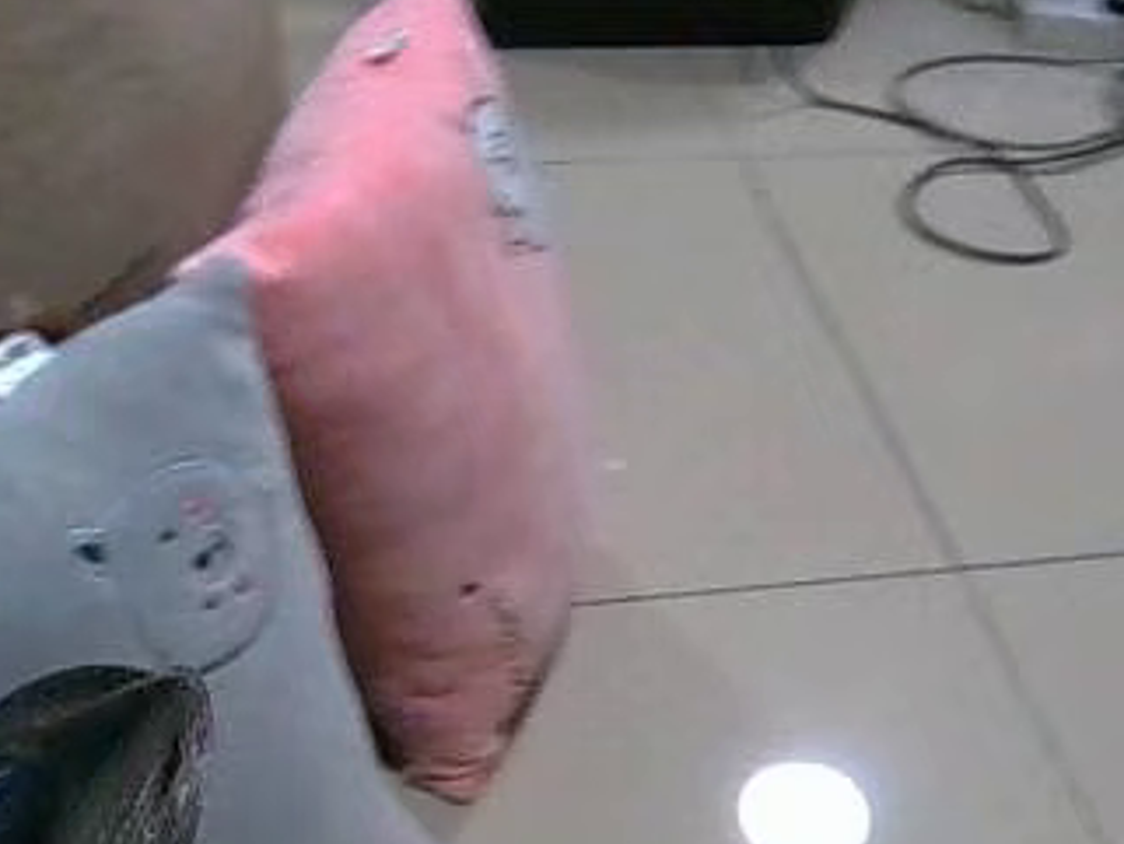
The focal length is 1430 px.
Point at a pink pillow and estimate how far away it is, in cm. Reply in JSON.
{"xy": [397, 257], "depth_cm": 59.4}
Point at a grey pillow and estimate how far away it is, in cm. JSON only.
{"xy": [92, 520], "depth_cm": 45.8}
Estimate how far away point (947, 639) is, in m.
0.910
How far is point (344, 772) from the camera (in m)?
0.559
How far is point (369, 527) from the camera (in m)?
0.637
